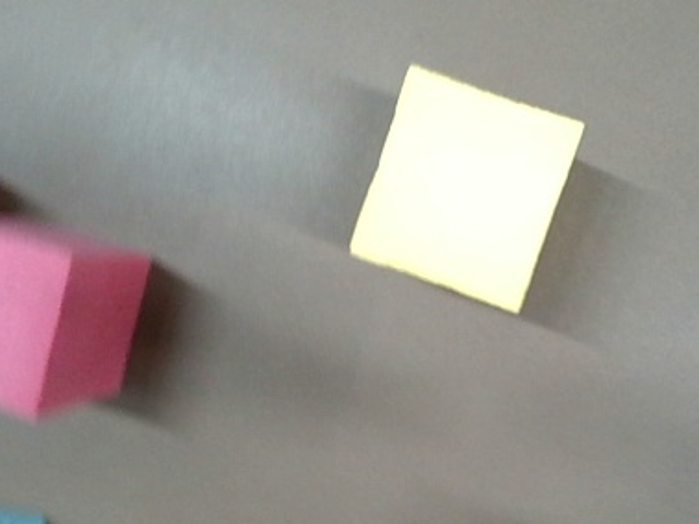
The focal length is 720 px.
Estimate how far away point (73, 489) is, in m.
0.316
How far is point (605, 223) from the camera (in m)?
0.287
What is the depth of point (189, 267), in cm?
30.4
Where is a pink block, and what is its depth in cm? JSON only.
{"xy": [17, 311], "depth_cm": 25.1}
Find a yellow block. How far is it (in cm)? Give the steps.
Pixel: (474, 165)
Opposite edges: (432, 282), (497, 95)
Size in pixels = √((497 - 432)² + (282 - 95)²) = 198 px
True size ≈ 6.4 cm
Distance = focal length · true size / size in pixels = 720 · 6.4 / 198 = 23.3 cm
